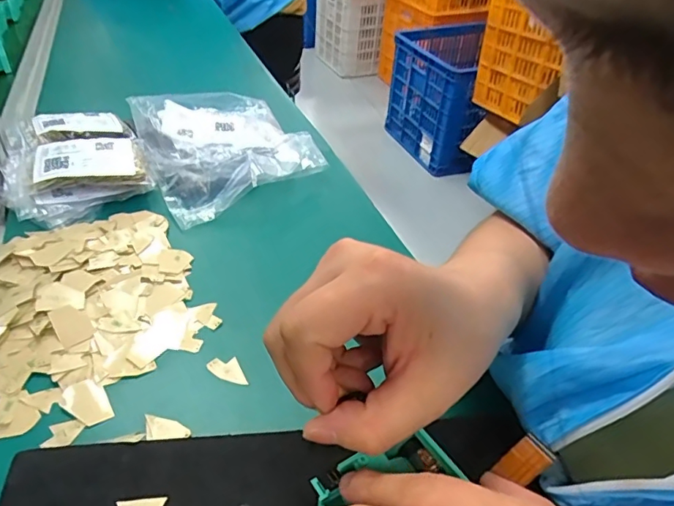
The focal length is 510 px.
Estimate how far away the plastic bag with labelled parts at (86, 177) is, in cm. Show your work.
Edge pixels: (2, 182), (153, 182)
True size: about 14.1 cm
Apparent size = 153 - 2 = 151 px
Distance = focal length * true size / apparent size = 510 * 14.1 / 151 = 47.6 cm
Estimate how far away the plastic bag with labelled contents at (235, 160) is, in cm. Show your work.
Edge pixels: (164, 199), (310, 133)
True size: about 15.9 cm
Apparent size = sqrt((310 - 164)^2 + (199 - 133)^2) = 160 px
Distance = focal length * true size / apparent size = 510 * 15.9 / 160 = 50.7 cm
